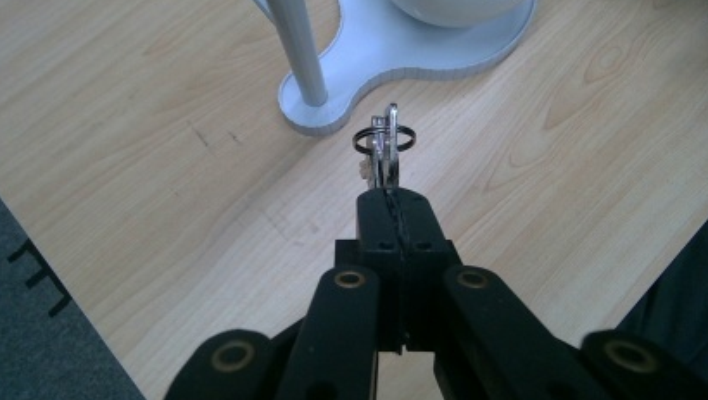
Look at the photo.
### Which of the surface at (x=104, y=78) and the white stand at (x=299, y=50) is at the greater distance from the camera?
Looks like the surface at (x=104, y=78).

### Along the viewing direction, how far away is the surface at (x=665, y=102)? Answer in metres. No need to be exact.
Around 0.30 metres.

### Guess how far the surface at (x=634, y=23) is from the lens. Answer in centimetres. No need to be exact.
Around 32 centimetres.

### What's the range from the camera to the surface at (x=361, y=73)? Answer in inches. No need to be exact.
Depth: 12 inches.

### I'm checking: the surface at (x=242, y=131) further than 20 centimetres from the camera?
yes

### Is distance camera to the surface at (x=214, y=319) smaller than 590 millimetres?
yes

